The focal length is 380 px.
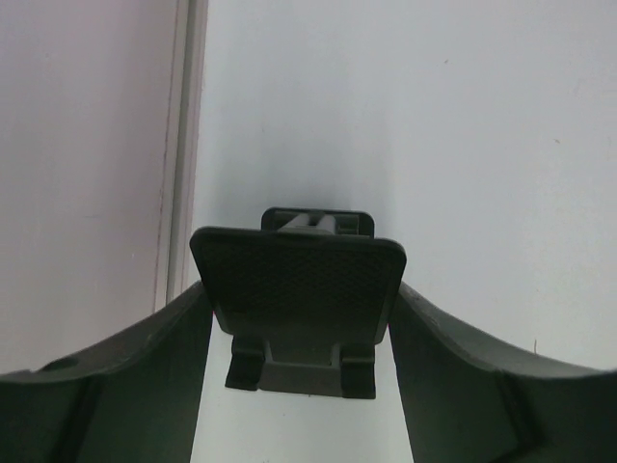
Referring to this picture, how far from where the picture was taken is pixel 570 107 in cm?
25.8

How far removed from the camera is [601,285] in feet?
0.815

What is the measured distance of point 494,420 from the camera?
2.40 inches

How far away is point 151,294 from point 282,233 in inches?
8.75

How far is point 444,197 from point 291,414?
0.625 ft

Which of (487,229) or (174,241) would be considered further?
(174,241)

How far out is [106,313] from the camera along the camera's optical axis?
262 millimetres

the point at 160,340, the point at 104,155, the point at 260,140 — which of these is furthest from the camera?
the point at 260,140

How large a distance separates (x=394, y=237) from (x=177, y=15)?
0.855 ft

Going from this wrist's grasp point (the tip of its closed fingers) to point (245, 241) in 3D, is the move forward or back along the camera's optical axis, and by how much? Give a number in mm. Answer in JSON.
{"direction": "back", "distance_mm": 35}

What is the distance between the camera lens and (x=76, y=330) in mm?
240

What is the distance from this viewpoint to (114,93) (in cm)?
26.1

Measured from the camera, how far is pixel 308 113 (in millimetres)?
283

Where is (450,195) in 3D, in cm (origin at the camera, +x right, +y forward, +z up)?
(9.8, 26.5, 2.8)

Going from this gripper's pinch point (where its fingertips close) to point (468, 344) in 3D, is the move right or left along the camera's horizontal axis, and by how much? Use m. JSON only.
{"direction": "right", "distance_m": 0.036}

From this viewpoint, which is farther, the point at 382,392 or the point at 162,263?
the point at 162,263

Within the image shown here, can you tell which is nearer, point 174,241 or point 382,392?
point 382,392

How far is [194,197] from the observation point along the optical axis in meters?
0.293

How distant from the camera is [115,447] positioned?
6.8 cm

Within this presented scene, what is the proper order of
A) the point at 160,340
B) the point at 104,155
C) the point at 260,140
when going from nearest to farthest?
1. the point at 160,340
2. the point at 104,155
3. the point at 260,140

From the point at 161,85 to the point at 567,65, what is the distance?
305mm

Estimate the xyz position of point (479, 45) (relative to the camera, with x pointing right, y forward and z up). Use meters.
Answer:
(0.121, 0.268, 0.136)

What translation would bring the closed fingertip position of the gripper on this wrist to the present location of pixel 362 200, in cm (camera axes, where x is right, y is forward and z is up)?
(3.8, 12.4, 4.3)

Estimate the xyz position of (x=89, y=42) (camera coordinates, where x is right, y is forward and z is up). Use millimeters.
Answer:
(-146, 244, 126)

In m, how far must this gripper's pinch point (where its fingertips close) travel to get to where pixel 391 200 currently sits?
0.141

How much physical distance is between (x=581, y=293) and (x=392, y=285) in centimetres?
20.3

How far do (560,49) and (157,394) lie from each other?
12.58 inches
